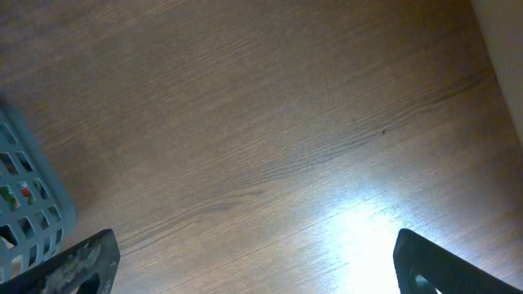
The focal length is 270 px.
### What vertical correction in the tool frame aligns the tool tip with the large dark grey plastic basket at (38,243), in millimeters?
down: 131

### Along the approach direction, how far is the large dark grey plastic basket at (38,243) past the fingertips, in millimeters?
130

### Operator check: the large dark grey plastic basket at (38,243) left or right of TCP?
left

